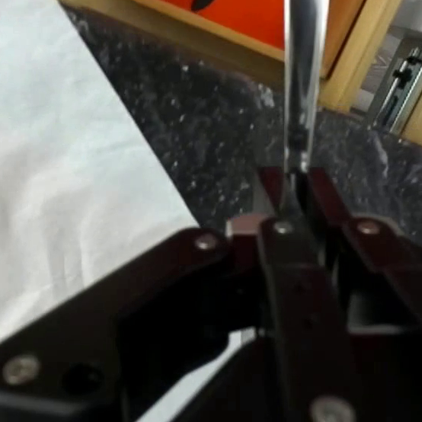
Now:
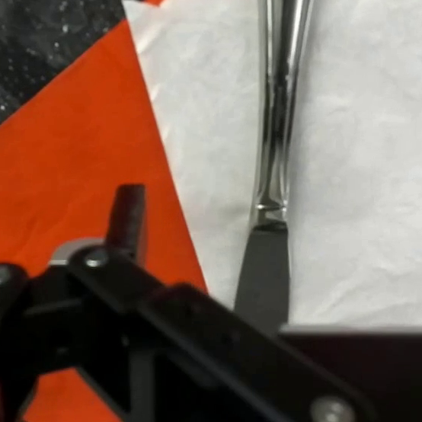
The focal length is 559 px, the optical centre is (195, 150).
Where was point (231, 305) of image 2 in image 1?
out of view
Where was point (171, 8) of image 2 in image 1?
out of view
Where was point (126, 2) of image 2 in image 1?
out of view
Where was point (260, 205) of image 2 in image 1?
out of view
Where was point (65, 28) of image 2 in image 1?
out of view
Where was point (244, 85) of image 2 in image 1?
out of view
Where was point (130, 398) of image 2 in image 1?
on the gripper
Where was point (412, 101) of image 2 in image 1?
out of view
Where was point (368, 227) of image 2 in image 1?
out of view
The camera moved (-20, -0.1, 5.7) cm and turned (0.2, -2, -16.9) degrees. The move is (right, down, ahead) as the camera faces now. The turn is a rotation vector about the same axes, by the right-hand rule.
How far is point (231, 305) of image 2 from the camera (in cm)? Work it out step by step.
Same point in image 1: out of view, so can't triangulate
Estimated depth ≈ 20.0 cm
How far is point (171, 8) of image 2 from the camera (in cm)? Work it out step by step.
Same point in image 1: out of view, so can't triangulate
Estimated depth ≈ 16.7 cm
